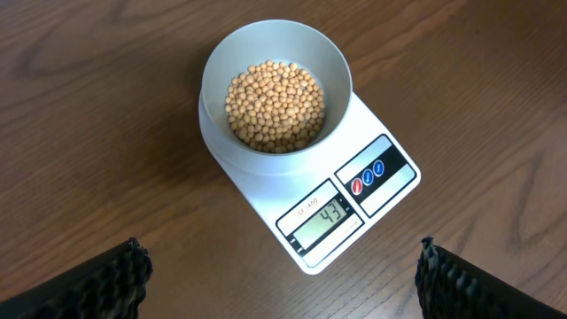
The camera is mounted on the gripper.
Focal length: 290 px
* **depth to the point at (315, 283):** 272 millimeters
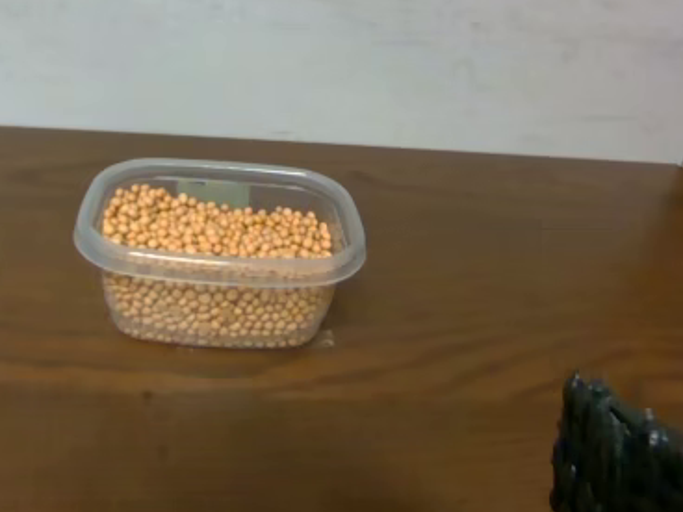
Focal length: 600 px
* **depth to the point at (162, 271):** 293 millimeters
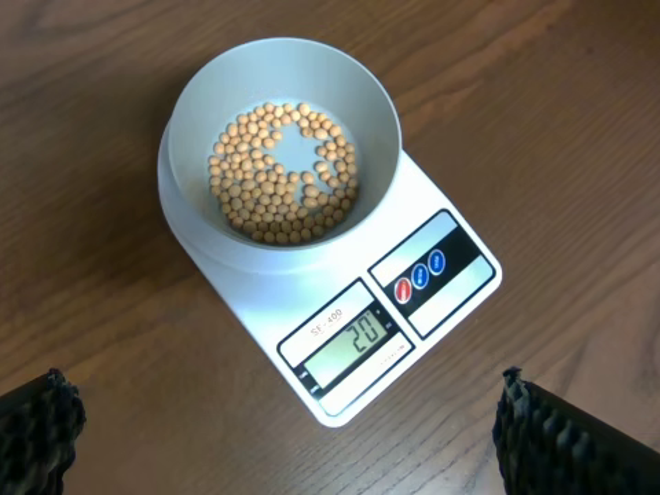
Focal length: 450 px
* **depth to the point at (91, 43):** 320 millimeters
